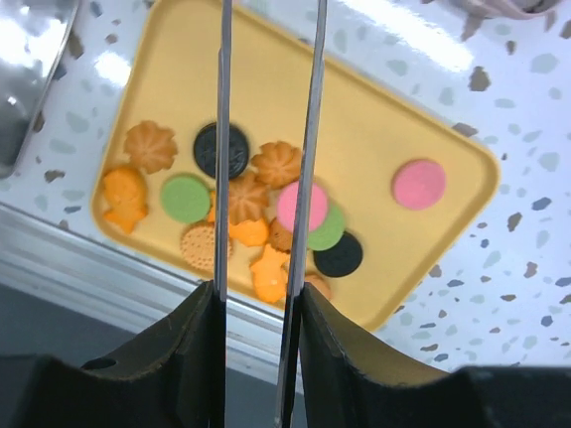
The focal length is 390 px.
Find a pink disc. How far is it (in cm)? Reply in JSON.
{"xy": [419, 181], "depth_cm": 33.0}
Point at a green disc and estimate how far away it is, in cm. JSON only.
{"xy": [186, 201], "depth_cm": 34.0}
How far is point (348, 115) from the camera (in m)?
0.309
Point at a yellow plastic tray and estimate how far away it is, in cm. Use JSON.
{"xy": [370, 131], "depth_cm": 31.5}
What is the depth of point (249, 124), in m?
0.314
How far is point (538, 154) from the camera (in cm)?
32.5
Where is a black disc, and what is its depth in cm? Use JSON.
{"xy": [336, 262], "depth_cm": 36.2}
